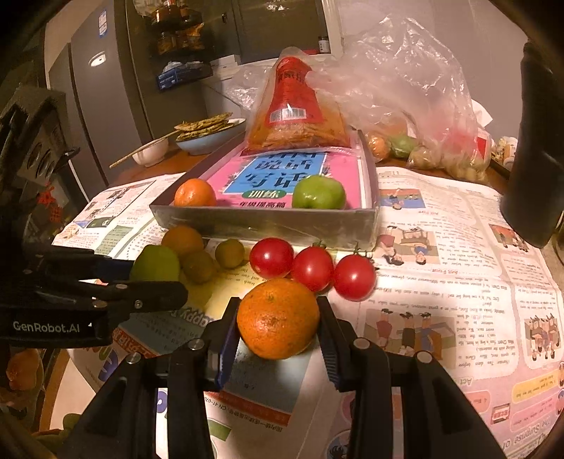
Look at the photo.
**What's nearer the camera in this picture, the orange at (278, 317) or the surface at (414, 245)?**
The orange at (278, 317)

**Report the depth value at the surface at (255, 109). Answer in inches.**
~14.3 in

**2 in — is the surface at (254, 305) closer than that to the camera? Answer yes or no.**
No

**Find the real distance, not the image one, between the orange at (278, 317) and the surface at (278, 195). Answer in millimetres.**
~168 mm

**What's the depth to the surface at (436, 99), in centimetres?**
~17.8 cm

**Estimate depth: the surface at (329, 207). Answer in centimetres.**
~15.8 cm

